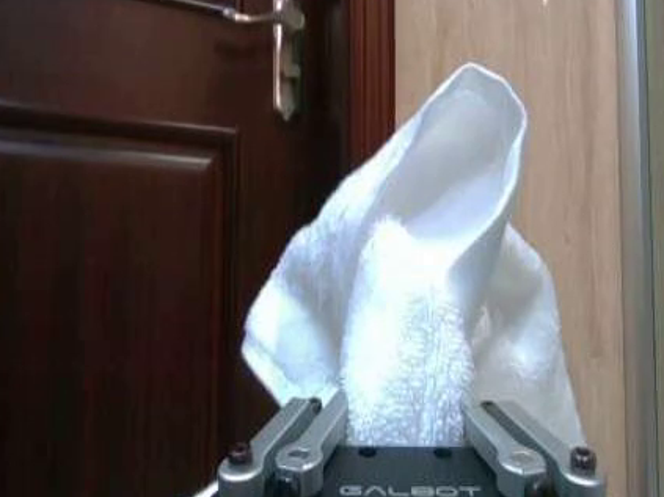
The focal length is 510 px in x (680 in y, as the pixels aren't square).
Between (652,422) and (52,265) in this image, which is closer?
(52,265)

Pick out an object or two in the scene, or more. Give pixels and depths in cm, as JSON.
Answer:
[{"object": "towel", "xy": [412, 293], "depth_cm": 19.1}]

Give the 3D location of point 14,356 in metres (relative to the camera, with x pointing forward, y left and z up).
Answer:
(0.635, 0.371, -0.094)

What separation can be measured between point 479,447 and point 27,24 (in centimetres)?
68.2

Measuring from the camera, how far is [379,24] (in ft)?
2.260

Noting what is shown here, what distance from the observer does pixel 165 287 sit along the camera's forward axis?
69.7cm

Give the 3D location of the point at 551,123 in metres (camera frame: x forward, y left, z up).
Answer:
(0.828, -0.369, 0.158)

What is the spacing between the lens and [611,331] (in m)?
0.868

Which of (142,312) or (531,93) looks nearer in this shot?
(142,312)

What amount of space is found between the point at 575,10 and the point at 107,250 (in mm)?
798

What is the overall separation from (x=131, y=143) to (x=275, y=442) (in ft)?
1.967

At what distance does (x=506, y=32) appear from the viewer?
796 mm

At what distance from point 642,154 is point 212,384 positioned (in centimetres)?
77.8

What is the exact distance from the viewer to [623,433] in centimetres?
87.1

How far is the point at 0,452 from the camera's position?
2.069ft

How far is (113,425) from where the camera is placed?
67.6cm

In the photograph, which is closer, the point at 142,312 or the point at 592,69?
the point at 142,312

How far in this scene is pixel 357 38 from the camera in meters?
0.688
